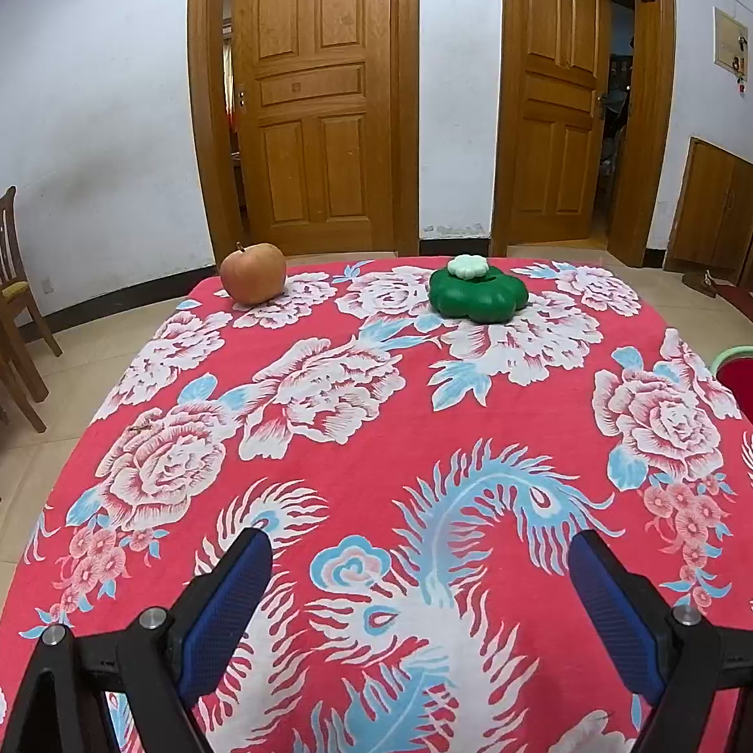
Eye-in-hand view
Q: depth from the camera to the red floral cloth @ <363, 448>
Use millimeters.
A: The camera is 240 millimeters from the red floral cloth @ <363, 448>.
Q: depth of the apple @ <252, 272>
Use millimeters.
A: The camera is 355 millimeters from the apple @ <252, 272>.
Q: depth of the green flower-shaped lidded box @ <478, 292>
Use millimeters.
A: The camera is 343 millimeters from the green flower-shaped lidded box @ <478, 292>.
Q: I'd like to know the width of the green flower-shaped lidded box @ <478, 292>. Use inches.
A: My estimate is 3.7 inches.
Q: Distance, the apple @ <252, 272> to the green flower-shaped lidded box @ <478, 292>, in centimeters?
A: Close to 22.1 centimeters.
